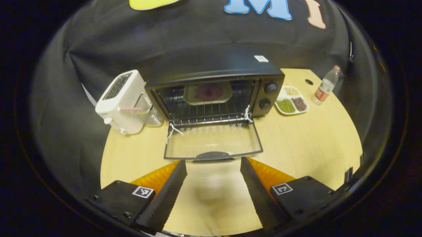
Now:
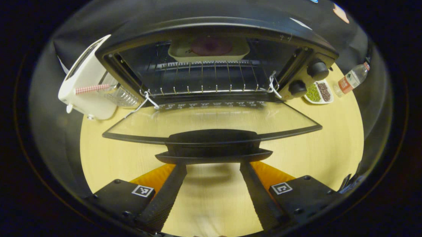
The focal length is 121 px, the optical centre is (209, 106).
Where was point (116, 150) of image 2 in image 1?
[141, 155]
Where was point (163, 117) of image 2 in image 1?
[179, 132]
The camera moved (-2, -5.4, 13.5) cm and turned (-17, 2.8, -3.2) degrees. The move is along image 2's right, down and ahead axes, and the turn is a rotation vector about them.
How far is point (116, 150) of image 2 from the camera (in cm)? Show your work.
In image 1: (141, 155)
Lens distortion: too large to triangulate
Depth by eye ≈ 21.7 cm
